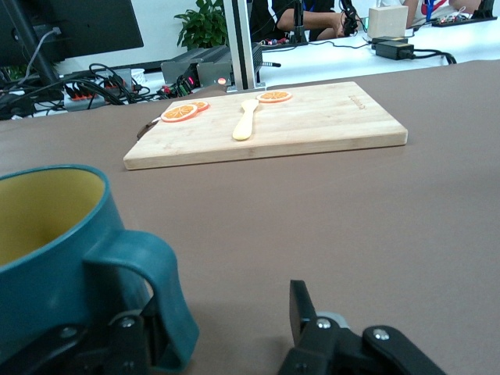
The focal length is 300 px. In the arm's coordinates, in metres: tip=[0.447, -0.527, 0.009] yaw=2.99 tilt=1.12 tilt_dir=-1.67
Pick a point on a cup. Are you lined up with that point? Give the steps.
Cup: pixel (73, 267)
Spot straight below the gripper: (238, 326)
Offset right in the picture ≈ -0.043 m
Offset up in the picture ≈ -0.034 m (measured parallel to the ground, though from here the point appears above the landing spot)
Picture right, in the arm's axes = (cos(yaw), sin(yaw)) = (cos(2.99), sin(2.99)) = (-0.989, 0.151)
Picture up, in the arm's axes = (-sin(yaw), cos(yaw)) = (-0.151, -0.989)
Move = offset right × picture right + offset up × picture up = -0.043 × (-0.989, 0.151) + (-0.034) × (-0.151, -0.989) = (0.048, 0.027) m
New position = tip + move = (0.447, -0.527) + (0.048, 0.027) = (0.495, -0.500) m
Distance to move = √(0.048² + 0.027²) = 0.055 m
Lined up (within 0.02 m)? 0.055 ≥ 0.02, so no
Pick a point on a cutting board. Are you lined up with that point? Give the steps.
Cutting board: pixel (332, 116)
Spot straight below the gripper: (238, 326)
Offset right in the picture ≈ 0.117 m
Offset up in the picture ≈ 0.278 m
Picture right, in the arm's axes = (cos(yaw), sin(yaw)) = (cos(2.99), sin(2.99)) = (-0.989, 0.151)
Picture up, in the arm's axes = (-sin(yaw), cos(yaw)) = (-0.151, -0.989)
Move = offset right × picture right + offset up × picture up = 0.117 × (-0.989, 0.151) + 0.278 × (-0.151, -0.989) = (-0.158, -0.257) m
New position = tip + move = (0.447, -0.527) + (-0.158, -0.257) = (0.289, -0.784) m
Distance to move = √((-0.158)² + (-0.257)²) = 0.302 m
Lined up (within 0.02 m)? 0.302 ≥ 0.02, so no
